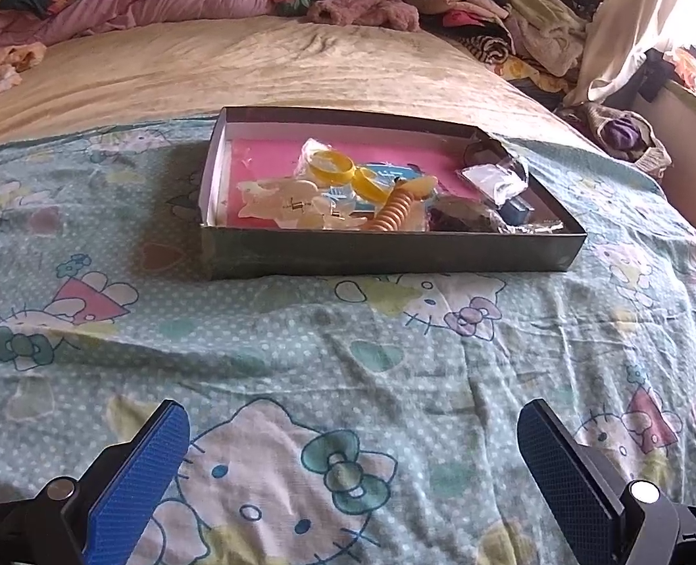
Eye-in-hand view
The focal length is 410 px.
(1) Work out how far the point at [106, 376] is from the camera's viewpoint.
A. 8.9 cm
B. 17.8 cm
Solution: B
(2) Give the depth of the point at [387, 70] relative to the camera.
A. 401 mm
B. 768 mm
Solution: B
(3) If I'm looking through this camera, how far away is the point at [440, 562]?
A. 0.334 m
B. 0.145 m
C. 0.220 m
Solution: B
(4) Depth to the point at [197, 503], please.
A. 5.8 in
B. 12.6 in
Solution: A
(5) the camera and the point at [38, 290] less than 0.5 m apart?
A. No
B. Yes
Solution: B
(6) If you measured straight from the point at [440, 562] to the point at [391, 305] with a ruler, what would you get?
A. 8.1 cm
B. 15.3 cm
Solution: B
